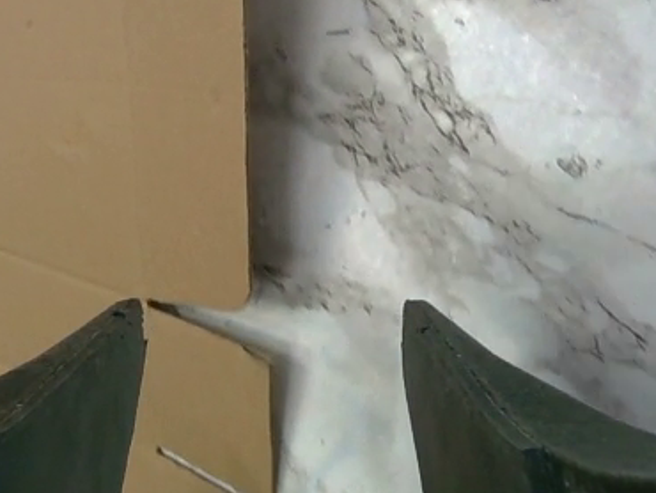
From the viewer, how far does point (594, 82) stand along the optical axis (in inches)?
6.56

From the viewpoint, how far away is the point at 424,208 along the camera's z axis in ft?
0.639

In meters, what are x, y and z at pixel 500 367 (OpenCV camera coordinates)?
(0.025, 0.018, 0.103)

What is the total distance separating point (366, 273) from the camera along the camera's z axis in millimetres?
207

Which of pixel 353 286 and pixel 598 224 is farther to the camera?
pixel 353 286

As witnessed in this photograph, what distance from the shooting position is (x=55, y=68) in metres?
0.247

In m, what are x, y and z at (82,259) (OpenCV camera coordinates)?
(-0.097, 0.005, 0.270)

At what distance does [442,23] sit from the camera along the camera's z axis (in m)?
0.189

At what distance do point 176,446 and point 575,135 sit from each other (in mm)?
174

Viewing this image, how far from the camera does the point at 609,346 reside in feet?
0.550

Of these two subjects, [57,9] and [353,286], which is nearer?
[353,286]

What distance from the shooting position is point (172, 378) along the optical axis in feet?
0.812

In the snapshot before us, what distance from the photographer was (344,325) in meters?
0.212

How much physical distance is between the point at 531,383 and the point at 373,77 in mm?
126

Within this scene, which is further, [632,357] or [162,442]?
[162,442]

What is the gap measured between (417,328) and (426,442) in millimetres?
21

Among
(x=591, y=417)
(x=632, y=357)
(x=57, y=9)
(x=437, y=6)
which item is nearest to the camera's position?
(x=591, y=417)

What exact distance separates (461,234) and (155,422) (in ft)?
0.467

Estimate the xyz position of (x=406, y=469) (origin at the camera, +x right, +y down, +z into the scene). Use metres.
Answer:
(0.022, 0.064, 0.201)

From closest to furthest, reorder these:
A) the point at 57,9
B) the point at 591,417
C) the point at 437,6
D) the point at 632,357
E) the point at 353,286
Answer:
1. the point at 591,417
2. the point at 632,357
3. the point at 437,6
4. the point at 353,286
5. the point at 57,9

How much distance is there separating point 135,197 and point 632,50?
159 millimetres

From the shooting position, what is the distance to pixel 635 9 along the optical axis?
0.160m

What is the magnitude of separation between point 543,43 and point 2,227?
240 millimetres
